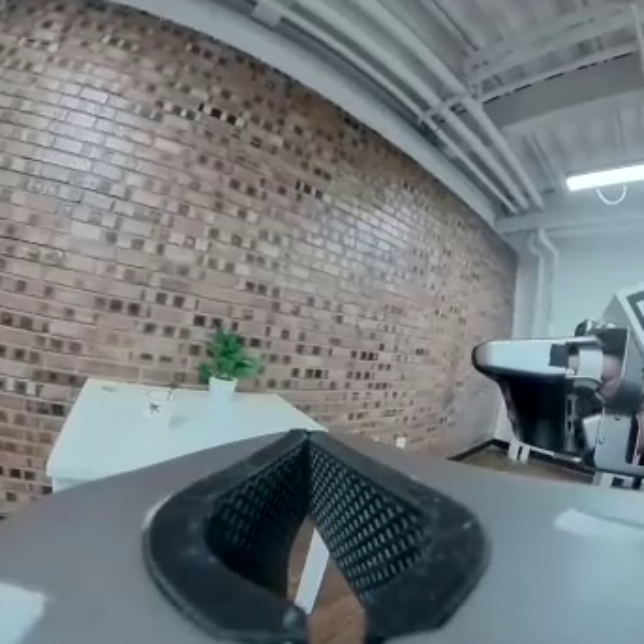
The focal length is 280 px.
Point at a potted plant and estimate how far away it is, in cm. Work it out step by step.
Pixel: (230, 365)
Opposite edges: (204, 382), (244, 345)
Size in the image = √((244 - 204)² + (382 - 345)²) = 54 px
Actual size ≈ 20.9 cm
Distance from the camera = focal length × actual size / size in the image = 280 × 20.9 / 54 = 108.4 cm
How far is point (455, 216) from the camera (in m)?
2.122
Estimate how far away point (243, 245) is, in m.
1.199
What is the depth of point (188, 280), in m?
1.081
